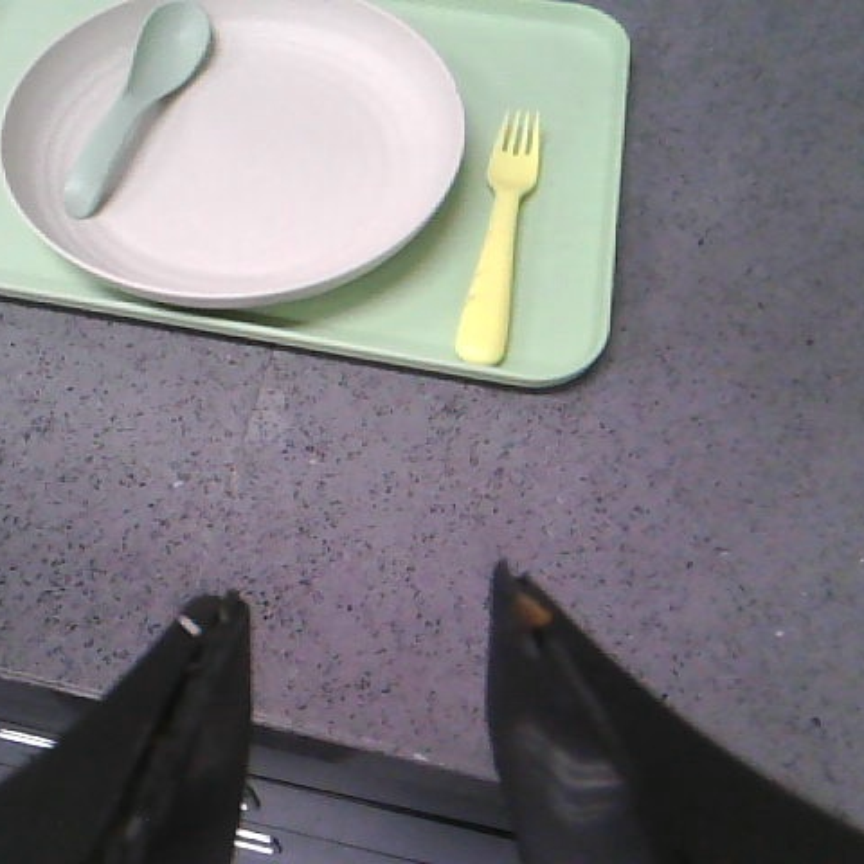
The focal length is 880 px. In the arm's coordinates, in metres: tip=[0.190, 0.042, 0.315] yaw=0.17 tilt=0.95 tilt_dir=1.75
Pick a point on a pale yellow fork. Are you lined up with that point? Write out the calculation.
Pale yellow fork: at (495, 240)
Going straight down, the gripper lands: below the picture
Gap right in the picture ~ 0.063 m
Gap up in the picture ~ 0.260 m
Picture right, in the arm's axes = (cos(yaw), sin(yaw)) = (cos(0.17), sin(0.17)) = (0.986, 0.169)
Picture up, in the arm's axes = (-sin(yaw), cos(yaw)) = (-0.169, 0.986)
Move = gap right * picture right + gap up * picture up = 0.063 * (0.986, 0.169) + 0.260 * (-0.169, 0.986) = (0.018, 0.267) m
Goal = tip + move = (0.190, 0.042) + (0.018, 0.267) = (0.208, 0.309) m
Distance to move = sqrt(0.018**2 + 0.267**2) = 0.268 m
Lined up (within 0.02 m)? 0.268 >= 0.02, so no
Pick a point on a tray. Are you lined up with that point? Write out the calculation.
Tray: at (549, 108)
Going straight down, the gripper lands: below the picture
Gap right in the picture ~ 0.103 m
Gap up in the picture ~ 0.361 m
Picture right, in the arm's axes = (cos(yaw), sin(yaw)) = (cos(0.17), sin(0.17)) = (0.986, 0.169)
Picture up, in the arm's axes = (-sin(yaw), cos(yaw)) = (-0.169, 0.986)
Move = gap right * picture right + gap up * picture up = 0.103 * (0.986, 0.169) + 0.361 * (-0.169, 0.986) = (0.041, 0.373) m
Goal = tip + move = (0.190, 0.042) + (0.041, 0.373) = (0.231, 0.415) m
Distance to move = sqrt(0.041**2 + 0.373**2) = 0.375 m
Lined up (within 0.02 m)? 0.375 >= 0.02, so no
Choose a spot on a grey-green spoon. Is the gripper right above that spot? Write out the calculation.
Grey-green spoon: at (128, 99)
Going straight down, the gripper lands: below the picture
Gap right in the picture ~ -0.122 m
Gap up in the picture ~ 0.361 m
Picture right, in the arm's axes = (cos(yaw), sin(yaw)) = (cos(0.17), sin(0.17)) = (0.986, 0.169)
Picture up, in the arm's axes = (-sin(yaw), cos(yaw)) = (-0.169, 0.986)
Move = gap right * picture right + gap up * picture up = -0.122 * (0.986, 0.169) + 0.361 * (-0.169, 0.986) = (-0.181, 0.335) m
Goal = tip + move = (0.190, 0.042) + (-0.181, 0.335) = (0.009, 0.377) m
Distance to move = sqrt((-0.181)**2 + 0.335**2) = 0.381 m
Lined up (within 0.02 m)? 0.381 >= 0.02, so no
